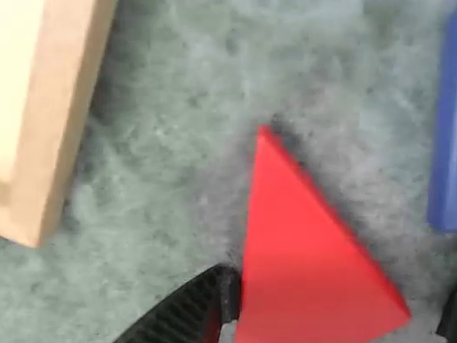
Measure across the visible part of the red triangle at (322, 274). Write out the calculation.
True size: about 4.6 cm
Endpoints: (242, 266), (391, 281)
Apparent size = sqrt((391 - 242)^2 + (281 - 266)^2) = 150 px
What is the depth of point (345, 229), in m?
0.110
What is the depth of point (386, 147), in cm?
10.4
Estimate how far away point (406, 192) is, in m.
0.110
